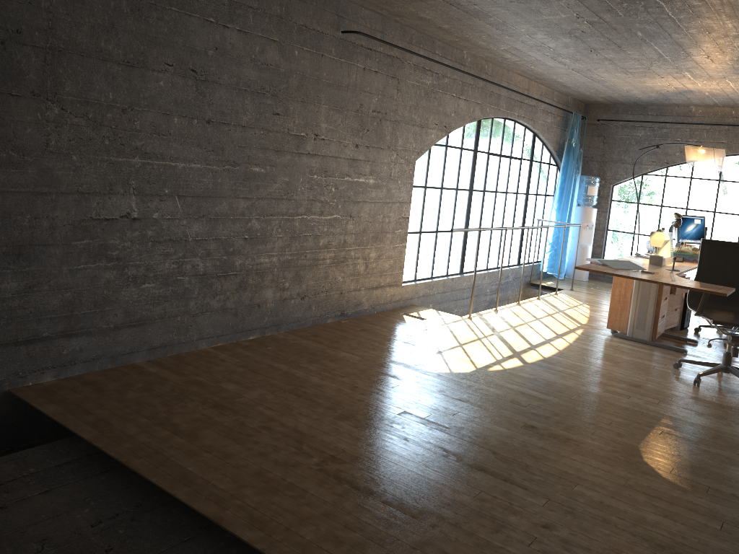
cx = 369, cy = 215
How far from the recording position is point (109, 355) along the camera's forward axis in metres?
3.61

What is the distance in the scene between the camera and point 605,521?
8.24ft

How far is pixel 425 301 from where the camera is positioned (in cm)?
635

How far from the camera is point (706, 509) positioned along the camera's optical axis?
2695 millimetres

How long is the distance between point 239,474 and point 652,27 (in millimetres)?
4109

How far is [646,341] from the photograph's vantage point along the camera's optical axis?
555 cm

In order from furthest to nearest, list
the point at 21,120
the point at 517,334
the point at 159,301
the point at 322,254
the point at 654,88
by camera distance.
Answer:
the point at 654,88
the point at 517,334
the point at 322,254
the point at 159,301
the point at 21,120

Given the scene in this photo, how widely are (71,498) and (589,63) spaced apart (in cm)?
565

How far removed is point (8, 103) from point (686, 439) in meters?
3.87

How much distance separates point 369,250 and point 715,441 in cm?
290

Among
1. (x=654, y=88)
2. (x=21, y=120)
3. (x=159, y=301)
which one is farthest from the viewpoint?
(x=654, y=88)

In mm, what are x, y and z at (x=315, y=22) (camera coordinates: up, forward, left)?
(1386, 4585, 387)

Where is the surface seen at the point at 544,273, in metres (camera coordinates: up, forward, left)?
(-0.80, 8.85, -2.43)

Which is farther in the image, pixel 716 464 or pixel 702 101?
pixel 702 101

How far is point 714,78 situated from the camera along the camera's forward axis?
20.8 ft

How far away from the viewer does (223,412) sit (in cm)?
316

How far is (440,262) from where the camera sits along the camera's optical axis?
20828 mm

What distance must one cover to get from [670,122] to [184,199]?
696 centimetres

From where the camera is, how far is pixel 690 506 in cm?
271

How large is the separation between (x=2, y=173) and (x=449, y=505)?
98.9 inches

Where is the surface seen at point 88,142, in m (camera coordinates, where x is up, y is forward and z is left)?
(0.38, 3.34, 1.48)

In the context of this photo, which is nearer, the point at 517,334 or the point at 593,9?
the point at 593,9

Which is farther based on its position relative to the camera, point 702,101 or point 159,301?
point 702,101
